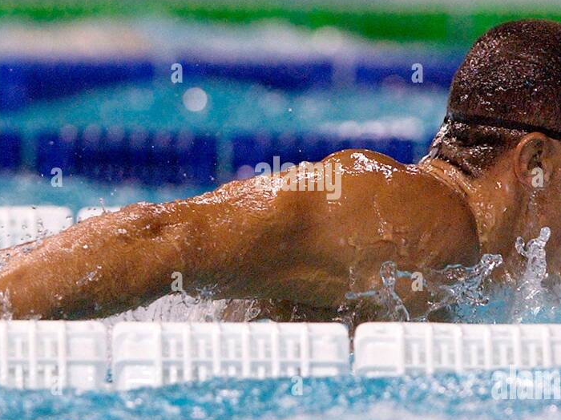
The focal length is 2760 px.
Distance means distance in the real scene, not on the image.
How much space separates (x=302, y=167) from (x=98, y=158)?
5804mm

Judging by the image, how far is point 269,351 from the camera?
460 cm

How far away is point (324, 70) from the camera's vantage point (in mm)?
12977

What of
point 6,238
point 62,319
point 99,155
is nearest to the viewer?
point 62,319

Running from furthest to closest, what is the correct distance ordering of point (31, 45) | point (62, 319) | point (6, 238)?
point (31, 45) > point (6, 238) > point (62, 319)

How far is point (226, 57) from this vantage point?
512 inches

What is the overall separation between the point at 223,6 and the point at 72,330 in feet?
39.6

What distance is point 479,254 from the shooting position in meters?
4.70

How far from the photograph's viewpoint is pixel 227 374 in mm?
4578

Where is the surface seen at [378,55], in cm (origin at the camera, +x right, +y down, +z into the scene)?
(51, -80, 1425)

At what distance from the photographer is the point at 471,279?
188 inches

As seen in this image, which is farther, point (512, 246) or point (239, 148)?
point (239, 148)

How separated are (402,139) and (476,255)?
19.4ft

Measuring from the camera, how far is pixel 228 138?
33.8ft

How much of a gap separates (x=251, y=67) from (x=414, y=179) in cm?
837

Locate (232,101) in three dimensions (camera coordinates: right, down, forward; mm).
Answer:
(-221, -494, 12565)

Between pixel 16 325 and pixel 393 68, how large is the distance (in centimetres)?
871

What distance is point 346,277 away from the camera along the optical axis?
4.59m

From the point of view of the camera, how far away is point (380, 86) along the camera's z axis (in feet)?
42.5

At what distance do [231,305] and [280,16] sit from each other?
11529mm

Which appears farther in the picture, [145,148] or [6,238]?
[145,148]

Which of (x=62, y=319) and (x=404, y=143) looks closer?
(x=62, y=319)

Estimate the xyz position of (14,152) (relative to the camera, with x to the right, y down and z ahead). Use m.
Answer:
(-0.99, -0.21, 10.26)
